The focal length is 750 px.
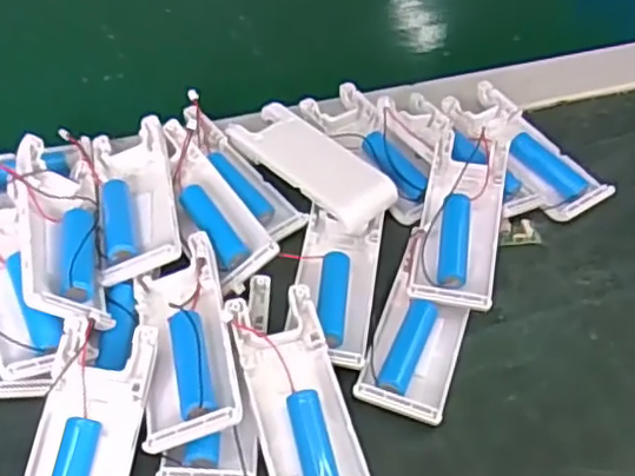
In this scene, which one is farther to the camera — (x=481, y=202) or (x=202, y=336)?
(x=481, y=202)

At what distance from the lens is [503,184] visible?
1.294 feet

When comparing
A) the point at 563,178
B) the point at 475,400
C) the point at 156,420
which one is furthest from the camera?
the point at 563,178

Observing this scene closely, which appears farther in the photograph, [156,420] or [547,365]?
[547,365]

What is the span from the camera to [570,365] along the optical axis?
35.5 centimetres

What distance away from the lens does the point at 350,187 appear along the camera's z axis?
15.40 inches

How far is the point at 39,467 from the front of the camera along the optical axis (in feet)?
0.950

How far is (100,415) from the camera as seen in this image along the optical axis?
305 mm

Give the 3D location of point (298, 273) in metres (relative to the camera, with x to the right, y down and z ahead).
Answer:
(-0.009, 0.018, 0.372)

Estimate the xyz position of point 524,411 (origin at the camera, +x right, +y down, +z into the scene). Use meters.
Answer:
(0.093, 0.078, 0.336)

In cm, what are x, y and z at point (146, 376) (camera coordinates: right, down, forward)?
(-7.0, 5.7, 30.6)

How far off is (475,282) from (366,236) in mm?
62

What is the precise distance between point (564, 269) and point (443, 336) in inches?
3.31

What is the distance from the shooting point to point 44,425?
0.295 meters

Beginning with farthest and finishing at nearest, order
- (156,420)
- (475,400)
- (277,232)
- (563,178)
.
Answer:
(563,178) > (277,232) > (475,400) > (156,420)

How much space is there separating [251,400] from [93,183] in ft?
0.475

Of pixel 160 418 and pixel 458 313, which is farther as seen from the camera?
pixel 458 313

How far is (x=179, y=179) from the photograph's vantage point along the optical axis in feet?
1.297

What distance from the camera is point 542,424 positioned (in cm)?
33.2

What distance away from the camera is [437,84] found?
0.469 m

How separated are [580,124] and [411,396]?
23.3 cm

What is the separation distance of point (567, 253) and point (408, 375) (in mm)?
128

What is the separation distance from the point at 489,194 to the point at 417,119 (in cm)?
8.2
